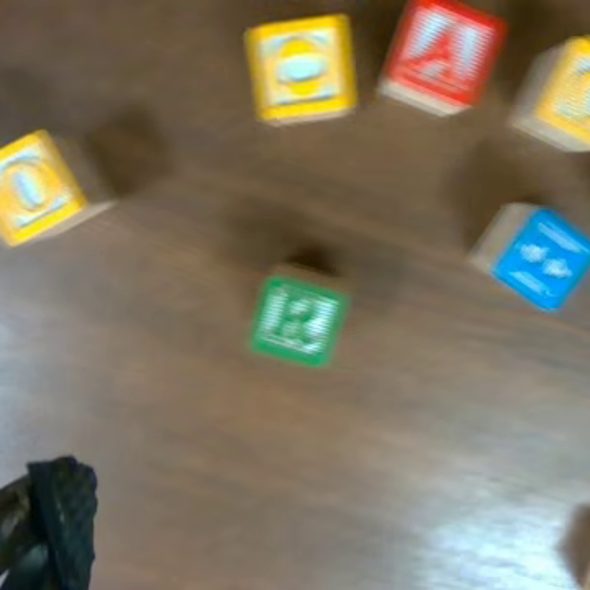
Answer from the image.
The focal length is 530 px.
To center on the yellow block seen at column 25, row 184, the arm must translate left.
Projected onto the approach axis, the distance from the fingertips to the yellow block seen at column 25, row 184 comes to 0.11 m.
